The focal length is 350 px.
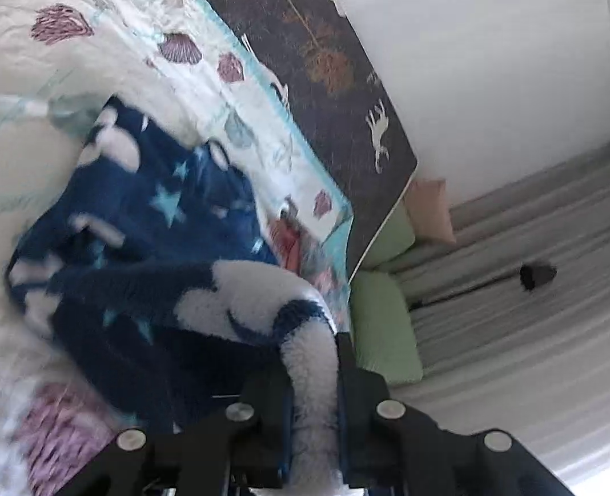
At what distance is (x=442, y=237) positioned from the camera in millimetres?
1746

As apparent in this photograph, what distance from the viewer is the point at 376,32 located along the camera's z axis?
1.202 meters

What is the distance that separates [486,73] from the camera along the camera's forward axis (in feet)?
4.307

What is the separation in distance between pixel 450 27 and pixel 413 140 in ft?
1.930

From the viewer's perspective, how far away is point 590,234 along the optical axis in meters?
1.381

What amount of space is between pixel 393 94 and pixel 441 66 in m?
0.254

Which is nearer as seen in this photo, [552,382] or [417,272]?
[552,382]

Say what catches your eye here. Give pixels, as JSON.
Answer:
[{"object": "navy fleece garment", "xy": [139, 249]}]

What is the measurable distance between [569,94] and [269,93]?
158.9 cm

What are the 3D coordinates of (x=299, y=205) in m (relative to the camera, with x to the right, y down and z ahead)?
(-0.018, -0.137, 1.124)

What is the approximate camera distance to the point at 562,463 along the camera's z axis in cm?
92.8

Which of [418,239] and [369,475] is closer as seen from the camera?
[369,475]

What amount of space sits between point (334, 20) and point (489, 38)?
2.329 ft

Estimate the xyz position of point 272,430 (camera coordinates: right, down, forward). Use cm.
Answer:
(-0.8, 4.4, 7.6)

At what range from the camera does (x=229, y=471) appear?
62 millimetres

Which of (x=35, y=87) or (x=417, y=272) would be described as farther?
(x=417, y=272)

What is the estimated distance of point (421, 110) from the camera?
146.3 centimetres

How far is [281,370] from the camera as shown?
0.328 ft
